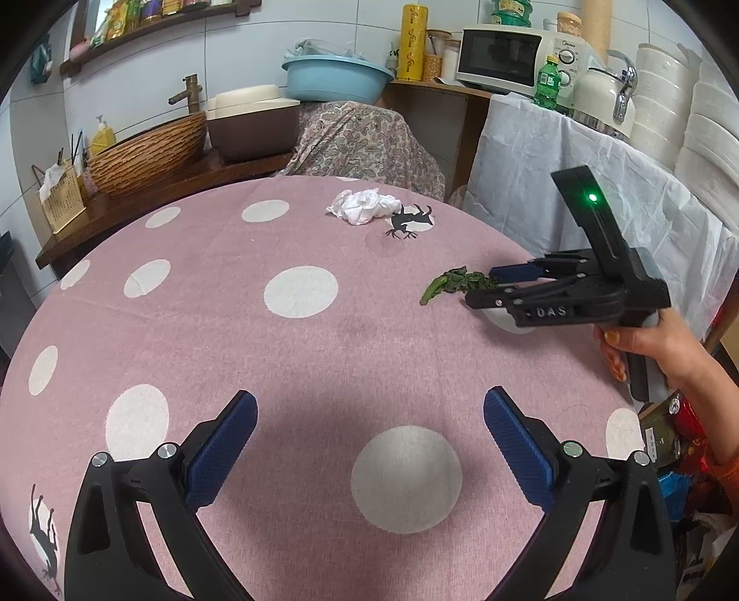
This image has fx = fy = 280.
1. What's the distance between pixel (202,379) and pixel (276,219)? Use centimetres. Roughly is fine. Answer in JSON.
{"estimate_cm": 24}
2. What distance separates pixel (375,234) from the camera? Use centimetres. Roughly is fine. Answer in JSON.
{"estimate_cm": 33}
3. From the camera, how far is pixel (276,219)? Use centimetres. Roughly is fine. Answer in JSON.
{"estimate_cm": 35}
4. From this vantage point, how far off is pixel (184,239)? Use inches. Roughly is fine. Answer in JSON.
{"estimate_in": 12}
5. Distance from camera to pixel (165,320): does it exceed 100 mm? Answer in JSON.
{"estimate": true}
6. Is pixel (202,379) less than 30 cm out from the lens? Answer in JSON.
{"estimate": true}
